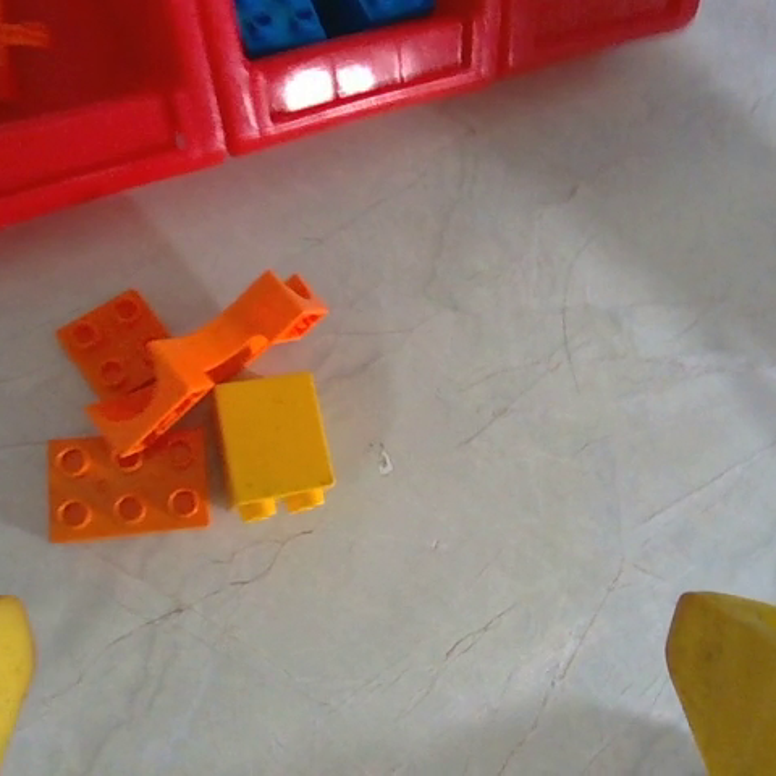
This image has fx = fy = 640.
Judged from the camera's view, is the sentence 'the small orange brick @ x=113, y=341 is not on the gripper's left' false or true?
False.
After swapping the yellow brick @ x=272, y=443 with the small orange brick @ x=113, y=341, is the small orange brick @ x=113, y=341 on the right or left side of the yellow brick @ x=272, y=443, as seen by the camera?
Right.
